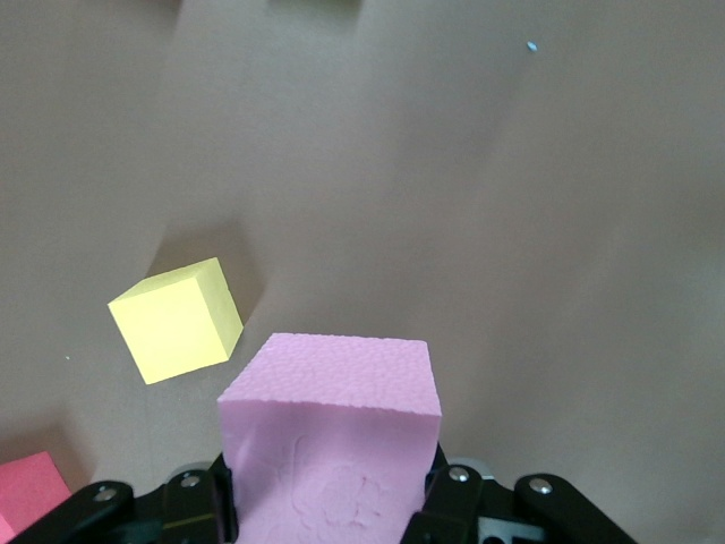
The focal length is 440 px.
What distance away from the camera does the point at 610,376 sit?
39.9 centimetres

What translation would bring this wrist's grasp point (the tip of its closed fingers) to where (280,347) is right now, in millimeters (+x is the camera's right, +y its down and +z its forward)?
(-19, -34, -9)

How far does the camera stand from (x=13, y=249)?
32.4 cm

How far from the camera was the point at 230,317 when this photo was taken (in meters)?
0.330

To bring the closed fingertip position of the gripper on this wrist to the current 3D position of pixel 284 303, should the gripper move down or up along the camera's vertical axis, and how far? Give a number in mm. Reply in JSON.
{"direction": "up", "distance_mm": 36}

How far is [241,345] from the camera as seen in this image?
1.184 feet

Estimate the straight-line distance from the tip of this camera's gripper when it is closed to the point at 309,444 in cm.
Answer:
4.9

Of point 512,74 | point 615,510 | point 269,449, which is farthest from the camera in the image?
point 615,510

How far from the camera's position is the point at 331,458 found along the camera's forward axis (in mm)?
117

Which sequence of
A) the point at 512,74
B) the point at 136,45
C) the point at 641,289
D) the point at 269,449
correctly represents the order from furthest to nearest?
the point at 641,289 → the point at 512,74 → the point at 136,45 → the point at 269,449

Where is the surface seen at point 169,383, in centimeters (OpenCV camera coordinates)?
(-16.3, 9.2, 36.4)

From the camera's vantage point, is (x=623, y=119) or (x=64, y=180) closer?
(x=64, y=180)

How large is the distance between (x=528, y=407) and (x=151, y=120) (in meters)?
0.390

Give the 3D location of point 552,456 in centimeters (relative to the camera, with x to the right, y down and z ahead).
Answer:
(17.9, 17.5, 41.6)

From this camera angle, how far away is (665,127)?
34.3cm

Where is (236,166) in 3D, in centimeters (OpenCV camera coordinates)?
(-9.5, -7.9, 32.2)

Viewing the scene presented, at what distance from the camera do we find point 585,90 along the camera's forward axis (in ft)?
1.082

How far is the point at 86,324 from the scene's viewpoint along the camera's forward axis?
13.57 inches

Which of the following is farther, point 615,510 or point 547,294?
point 615,510

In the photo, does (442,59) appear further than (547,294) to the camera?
No

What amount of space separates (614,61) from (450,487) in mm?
347

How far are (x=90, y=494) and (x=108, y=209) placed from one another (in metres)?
0.272

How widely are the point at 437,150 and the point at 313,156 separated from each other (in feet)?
0.309

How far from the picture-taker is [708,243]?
0.372 meters

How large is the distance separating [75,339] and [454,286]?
1.012 feet

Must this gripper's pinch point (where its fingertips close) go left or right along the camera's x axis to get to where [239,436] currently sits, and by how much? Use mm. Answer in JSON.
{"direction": "left", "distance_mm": 23}

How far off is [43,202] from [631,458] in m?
0.559
